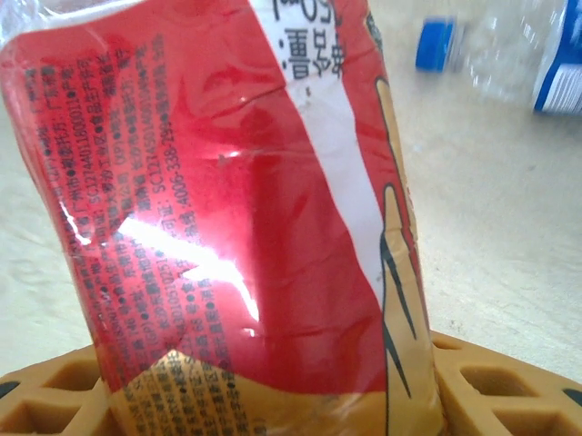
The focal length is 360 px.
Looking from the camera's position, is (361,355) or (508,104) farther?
(508,104)

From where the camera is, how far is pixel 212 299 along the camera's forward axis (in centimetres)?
5.1

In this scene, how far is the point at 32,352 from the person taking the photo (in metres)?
0.297

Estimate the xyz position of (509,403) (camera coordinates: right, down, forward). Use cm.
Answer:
(3.5, 3.0, 5.7)

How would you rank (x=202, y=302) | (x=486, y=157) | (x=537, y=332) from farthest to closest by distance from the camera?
(x=486, y=157) → (x=537, y=332) → (x=202, y=302)

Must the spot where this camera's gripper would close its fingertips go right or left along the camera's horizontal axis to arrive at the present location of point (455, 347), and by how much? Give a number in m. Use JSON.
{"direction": "right", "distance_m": 0.033}

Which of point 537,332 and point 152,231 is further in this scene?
point 537,332

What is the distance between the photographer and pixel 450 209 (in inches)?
8.77

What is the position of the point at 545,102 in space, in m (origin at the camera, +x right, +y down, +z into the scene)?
(0.139, -0.062, 0.192)

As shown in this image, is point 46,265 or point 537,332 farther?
point 46,265

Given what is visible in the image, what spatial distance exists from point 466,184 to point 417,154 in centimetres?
3.6

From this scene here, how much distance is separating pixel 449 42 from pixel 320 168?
0.675 feet

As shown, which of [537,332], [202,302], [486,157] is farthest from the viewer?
[486,157]

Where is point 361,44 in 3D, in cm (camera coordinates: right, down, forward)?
(1.2, -2.8, 5.7)

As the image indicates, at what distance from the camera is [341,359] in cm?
5.3

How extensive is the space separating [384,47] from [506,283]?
17.8cm

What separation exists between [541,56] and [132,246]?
0.272 meters

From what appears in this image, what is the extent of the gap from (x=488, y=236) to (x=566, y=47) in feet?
0.353

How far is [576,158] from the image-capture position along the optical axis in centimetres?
20.8

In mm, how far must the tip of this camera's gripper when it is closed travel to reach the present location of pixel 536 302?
175

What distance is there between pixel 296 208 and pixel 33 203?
1.204ft

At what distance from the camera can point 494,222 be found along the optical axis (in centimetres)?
21.4

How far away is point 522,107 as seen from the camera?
0.222 meters

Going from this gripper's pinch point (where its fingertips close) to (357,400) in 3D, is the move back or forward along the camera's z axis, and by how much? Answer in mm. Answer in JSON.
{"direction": "back", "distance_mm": 41}

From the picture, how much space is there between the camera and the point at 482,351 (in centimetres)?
7.1

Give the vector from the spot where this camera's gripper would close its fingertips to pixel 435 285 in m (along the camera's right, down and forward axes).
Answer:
(0.088, 0.009, 0.123)

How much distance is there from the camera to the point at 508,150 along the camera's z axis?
0.219 metres
